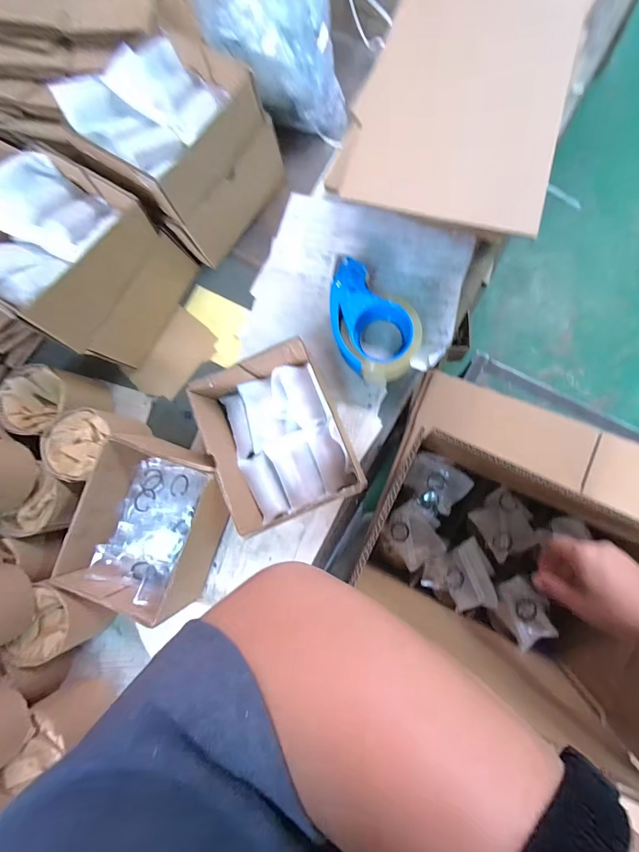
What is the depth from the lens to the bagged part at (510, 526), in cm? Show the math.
Edge pixels: (489, 493), (526, 553)
True size across the view ≈ 11.1 cm
Size in pixels = sqrt((526 - 489)^2 + (553 - 493)^2) = 70 px
Focal length ≈ 370 px
Depth = focal length * true size / size in pixels = 370 * 11.1 / 70 = 58.7 cm
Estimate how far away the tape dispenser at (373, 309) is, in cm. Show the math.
Edge pixels: (364, 264), (364, 380)
True size across the view ≈ 15.6 cm
Size in pixels = 380 - 264 = 116 px
Depth = focal length * true size / size in pixels = 370 * 15.6 / 116 = 49.8 cm
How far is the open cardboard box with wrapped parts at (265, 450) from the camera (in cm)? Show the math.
Edge pixels: (242, 359), (305, 513)
True size across the view ≈ 21.5 cm
Size in pixels = sqrt((305 - 242)^2 + (513 - 359)^2) = 166 px
Depth = focal length * true size / size in pixels = 370 * 21.5 / 166 = 47.9 cm
